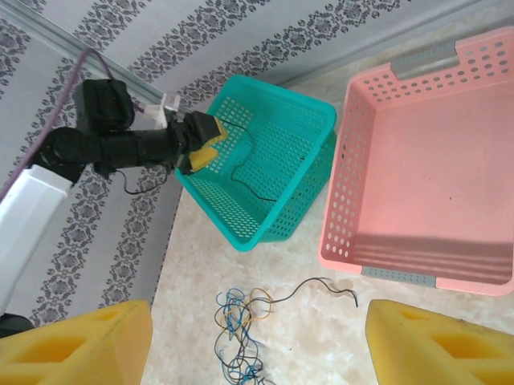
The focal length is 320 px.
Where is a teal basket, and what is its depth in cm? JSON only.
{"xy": [268, 172], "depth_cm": 65.6}
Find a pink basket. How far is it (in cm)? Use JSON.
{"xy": [420, 210], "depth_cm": 42.3}
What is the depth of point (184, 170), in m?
0.539
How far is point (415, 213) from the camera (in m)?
0.426
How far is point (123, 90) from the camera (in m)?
0.456
